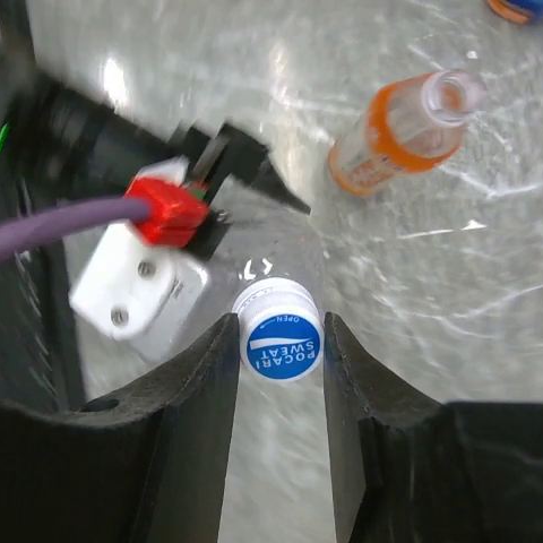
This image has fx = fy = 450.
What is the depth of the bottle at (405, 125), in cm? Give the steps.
Real size ≈ 5.9 cm
Endpoints: (389, 85), (423, 171)
Size in the image = √((423 − 389)² + (171 − 85)²) = 92 px
Depth = focal length × real size / size in the image = 450 × 5.9 / 92 = 28.9 cm
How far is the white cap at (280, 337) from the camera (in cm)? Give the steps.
Real size ≈ 3.4 cm
Endpoints: (269, 278), (289, 380)
Size in the image = √((289 − 269)² + (380 − 278)²) = 104 px
Depth = focal length × real size / size in the image = 450 × 3.4 / 104 = 14.7 cm
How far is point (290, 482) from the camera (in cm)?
47.0
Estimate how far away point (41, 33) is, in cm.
41.6
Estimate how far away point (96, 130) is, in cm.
19.7
